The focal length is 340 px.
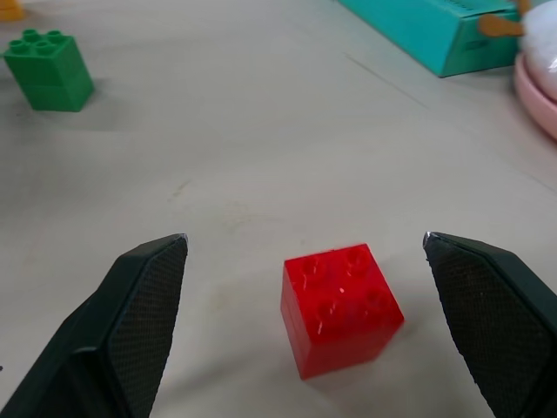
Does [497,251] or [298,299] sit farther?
[298,299]

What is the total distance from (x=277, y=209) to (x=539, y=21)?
0.729 ft

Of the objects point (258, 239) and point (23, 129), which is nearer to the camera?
point (258, 239)

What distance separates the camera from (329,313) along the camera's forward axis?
3.98 inches

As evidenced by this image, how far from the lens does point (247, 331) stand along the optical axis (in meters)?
0.124

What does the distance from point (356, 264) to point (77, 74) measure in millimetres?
210

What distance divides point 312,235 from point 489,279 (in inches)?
3.62

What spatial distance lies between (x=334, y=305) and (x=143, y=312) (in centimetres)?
5.7

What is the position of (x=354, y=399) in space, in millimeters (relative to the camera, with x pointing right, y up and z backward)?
(27, -64, -114)

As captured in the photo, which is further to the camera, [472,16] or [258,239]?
[472,16]

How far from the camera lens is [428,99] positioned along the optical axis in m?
0.246

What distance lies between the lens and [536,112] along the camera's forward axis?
0.699 ft

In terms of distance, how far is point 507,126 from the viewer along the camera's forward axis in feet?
0.741

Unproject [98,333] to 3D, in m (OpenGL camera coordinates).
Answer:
(-0.029, -0.021, -0.057)

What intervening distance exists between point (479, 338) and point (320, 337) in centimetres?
4.0

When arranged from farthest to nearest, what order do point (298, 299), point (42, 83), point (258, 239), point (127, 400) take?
point (42, 83), point (258, 239), point (298, 299), point (127, 400)

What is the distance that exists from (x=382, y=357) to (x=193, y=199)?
110 millimetres

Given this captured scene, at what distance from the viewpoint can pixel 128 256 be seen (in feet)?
0.248

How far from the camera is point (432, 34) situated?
258mm

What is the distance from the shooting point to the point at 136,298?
0.214 ft

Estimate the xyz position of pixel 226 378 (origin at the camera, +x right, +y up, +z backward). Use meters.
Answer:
(-0.016, -0.056, -0.114)

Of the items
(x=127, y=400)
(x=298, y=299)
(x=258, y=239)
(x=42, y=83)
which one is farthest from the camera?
(x=42, y=83)

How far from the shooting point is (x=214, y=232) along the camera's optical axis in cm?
16.0
